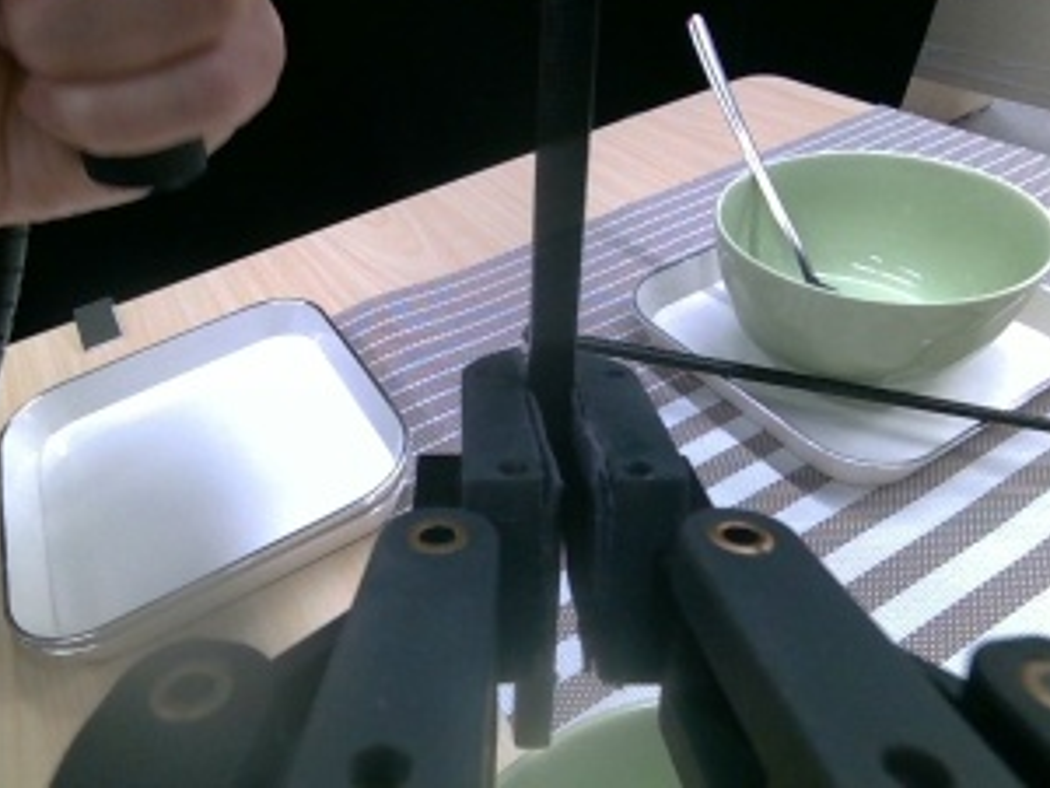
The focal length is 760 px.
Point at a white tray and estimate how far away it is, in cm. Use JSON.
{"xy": [204, 464], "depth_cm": 32.6}
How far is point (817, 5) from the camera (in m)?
1.126
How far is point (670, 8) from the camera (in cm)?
105.8
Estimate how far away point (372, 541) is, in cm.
28.8
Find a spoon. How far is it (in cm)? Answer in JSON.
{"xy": [694, 22], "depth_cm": 34.7}
